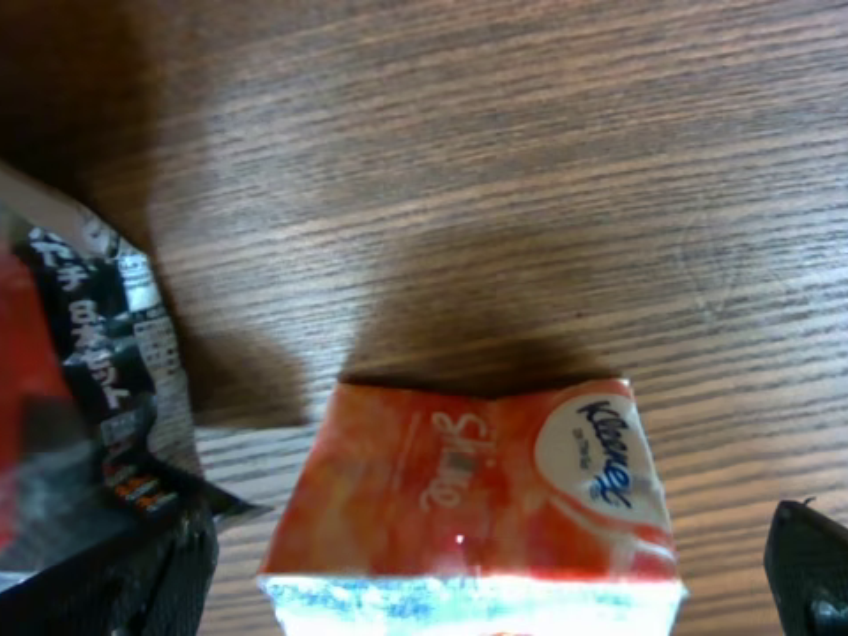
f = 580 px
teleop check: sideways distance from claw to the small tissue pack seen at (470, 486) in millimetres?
left 4
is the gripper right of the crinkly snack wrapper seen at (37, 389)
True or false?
true
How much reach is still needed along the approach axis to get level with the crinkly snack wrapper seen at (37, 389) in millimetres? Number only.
20
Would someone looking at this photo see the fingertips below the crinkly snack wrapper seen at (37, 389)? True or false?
true
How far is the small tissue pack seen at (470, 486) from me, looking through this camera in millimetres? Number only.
112
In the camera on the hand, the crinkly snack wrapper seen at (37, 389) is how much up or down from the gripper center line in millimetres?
up 14
